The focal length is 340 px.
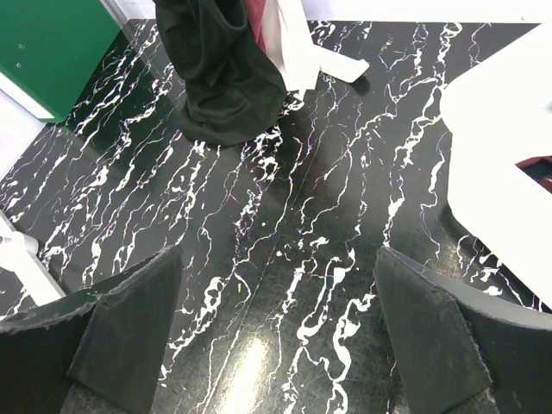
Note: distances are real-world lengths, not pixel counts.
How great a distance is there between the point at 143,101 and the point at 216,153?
23.1 cm

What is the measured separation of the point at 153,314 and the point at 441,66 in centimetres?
53.6

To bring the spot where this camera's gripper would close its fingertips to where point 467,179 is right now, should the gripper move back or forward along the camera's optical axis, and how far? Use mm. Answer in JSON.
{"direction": "forward", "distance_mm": 150}

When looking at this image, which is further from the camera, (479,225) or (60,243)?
(60,243)

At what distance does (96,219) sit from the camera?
53.8 centimetres

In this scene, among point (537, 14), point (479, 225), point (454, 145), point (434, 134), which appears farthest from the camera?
point (537, 14)

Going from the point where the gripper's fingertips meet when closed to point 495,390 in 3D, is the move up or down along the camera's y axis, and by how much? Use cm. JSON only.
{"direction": "down", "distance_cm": 1.7}

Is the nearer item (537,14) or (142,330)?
(142,330)

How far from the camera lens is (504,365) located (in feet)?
0.207

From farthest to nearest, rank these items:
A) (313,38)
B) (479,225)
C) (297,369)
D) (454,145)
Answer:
(313,38), (297,369), (479,225), (454,145)

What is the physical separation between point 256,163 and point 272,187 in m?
0.053

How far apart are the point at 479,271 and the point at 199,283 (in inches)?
12.91

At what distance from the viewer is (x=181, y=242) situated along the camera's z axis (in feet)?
1.557

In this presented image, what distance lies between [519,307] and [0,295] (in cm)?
66.6

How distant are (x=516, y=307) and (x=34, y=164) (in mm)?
784

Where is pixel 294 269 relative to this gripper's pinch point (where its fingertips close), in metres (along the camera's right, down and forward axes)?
(0.020, 0.052, 0.263)

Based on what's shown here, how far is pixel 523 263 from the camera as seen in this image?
29.9 cm

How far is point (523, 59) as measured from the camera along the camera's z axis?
27.9cm

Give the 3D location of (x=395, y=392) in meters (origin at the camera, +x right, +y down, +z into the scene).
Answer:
(0.113, 0.178, 0.327)

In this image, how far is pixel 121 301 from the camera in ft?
0.307

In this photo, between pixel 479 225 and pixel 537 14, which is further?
pixel 537 14

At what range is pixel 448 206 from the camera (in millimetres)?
398

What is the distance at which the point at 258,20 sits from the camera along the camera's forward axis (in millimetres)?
437

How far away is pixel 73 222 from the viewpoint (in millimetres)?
548

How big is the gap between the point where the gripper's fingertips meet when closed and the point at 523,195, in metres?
0.190

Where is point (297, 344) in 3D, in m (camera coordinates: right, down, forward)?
(0.020, 0.148, 0.372)

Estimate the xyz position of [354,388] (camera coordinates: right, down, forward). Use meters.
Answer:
(0.076, 0.179, 0.338)
